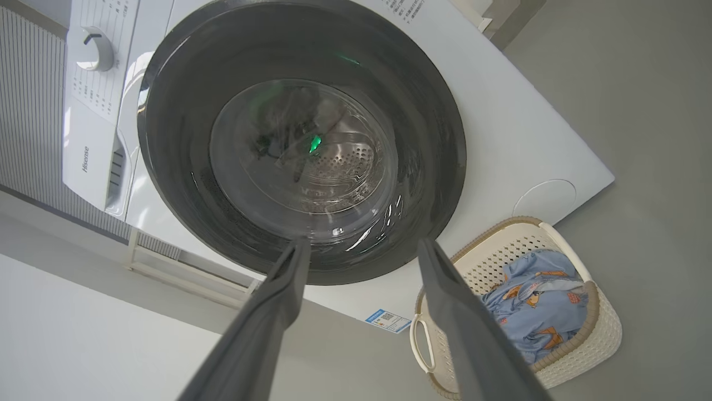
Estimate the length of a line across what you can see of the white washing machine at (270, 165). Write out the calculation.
Real size ≈ 87.8 cm
Endpoints: (63, 165), (604, 165)
Size in the image = 604 − 63 = 541 px
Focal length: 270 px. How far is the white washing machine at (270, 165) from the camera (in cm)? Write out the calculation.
Distance = focal length × real size / size in the image = 270 × 87.8 / 541 = 43.8 cm
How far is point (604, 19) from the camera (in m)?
0.627
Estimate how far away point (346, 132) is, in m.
0.441
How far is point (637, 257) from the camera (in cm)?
37.6
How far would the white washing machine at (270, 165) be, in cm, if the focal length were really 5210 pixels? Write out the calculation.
Distance = focal length × real size / size in the image = 5210 × 87.8 / 541 = 845.5 cm
